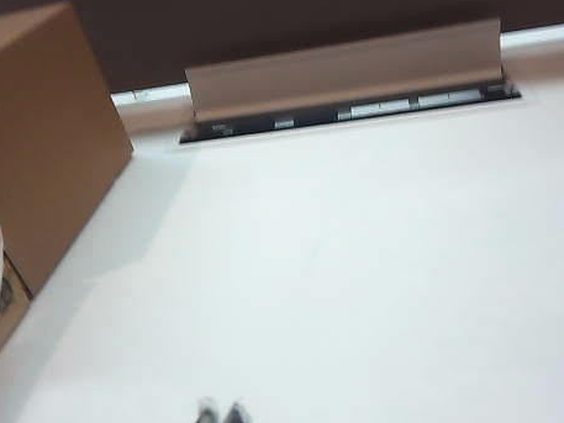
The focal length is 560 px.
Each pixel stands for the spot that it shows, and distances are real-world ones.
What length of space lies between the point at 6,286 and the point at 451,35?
1.722 feet

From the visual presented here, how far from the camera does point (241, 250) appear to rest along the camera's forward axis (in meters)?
0.454

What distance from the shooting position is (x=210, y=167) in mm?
582

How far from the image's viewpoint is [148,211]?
0.532 meters

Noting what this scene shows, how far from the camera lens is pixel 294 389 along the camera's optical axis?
1.095 ft

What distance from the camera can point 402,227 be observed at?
442 mm

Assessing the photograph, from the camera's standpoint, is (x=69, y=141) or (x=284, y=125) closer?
(x=69, y=141)

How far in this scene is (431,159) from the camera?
51.6 cm

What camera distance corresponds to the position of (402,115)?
0.602 m

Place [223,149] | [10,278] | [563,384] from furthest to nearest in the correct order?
[223,149] > [10,278] > [563,384]

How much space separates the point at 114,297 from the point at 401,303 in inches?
8.57

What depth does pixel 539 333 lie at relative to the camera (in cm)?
33.5

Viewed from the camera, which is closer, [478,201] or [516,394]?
[516,394]

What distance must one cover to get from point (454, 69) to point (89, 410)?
0.533 meters

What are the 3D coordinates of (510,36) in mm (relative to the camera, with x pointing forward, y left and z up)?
(683, -278, 213)

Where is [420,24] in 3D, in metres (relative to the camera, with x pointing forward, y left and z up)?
(0.668, -0.165, 0.224)

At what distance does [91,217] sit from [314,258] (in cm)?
23.8
